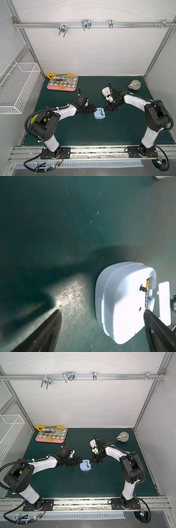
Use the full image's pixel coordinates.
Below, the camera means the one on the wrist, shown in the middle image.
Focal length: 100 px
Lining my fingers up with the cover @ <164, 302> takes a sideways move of 0.084 metres to the right.
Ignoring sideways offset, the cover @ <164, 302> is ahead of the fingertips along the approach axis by 0.034 metres.
